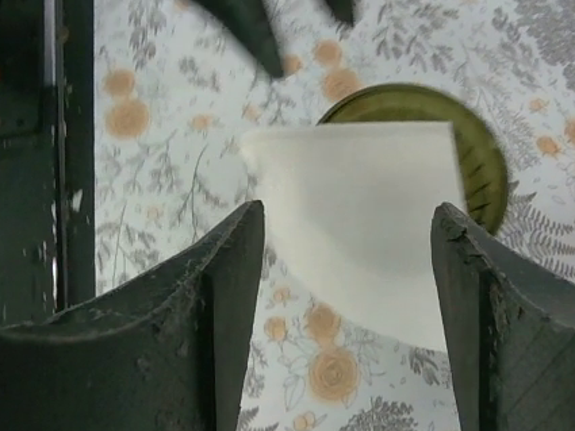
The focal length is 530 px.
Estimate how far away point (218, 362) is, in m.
0.10
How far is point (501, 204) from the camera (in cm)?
26.5
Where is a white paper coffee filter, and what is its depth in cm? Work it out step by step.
Pixel: (351, 192)
Edges: (351, 125), (356, 322)
Apparent size = √((356 - 351)² + (322 - 125)²) = 197 px
True size ≈ 9.7 cm
Distance from the camera = focal length × true size / apparent size = 530 × 9.7 / 197 = 26.1 cm
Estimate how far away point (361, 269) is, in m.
0.25
